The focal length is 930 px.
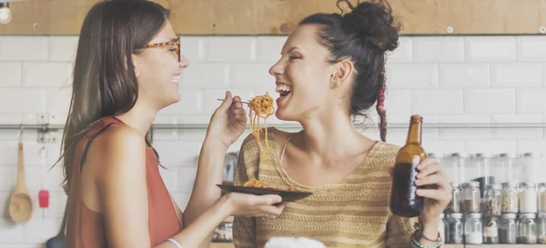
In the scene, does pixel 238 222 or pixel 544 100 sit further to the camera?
pixel 544 100

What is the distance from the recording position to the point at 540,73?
570 cm

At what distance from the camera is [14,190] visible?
5750 millimetres

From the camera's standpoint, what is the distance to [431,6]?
574cm

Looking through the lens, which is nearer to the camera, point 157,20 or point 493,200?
point 157,20

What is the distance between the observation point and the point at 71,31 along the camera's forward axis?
19.1 ft

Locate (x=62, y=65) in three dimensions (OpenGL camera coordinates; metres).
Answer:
(-1.31, 0.36, -5.80)

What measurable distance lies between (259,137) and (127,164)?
631 mm

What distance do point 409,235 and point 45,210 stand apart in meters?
3.52

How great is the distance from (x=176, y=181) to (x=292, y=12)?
1258mm

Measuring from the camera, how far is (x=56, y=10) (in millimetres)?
5828

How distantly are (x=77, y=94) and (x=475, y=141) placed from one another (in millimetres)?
3488

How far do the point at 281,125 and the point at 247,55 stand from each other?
0.49m

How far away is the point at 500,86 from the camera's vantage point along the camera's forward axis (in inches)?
224

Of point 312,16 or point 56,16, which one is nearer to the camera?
point 312,16

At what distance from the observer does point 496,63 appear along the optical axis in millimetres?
5703

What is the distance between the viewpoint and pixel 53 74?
581 cm

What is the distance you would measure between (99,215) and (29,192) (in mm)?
3331

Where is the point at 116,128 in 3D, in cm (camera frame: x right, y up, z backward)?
(-43, -1, -258)

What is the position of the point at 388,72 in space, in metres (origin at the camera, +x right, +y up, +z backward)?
(0.70, 0.31, -5.65)

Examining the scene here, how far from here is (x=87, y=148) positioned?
101 inches
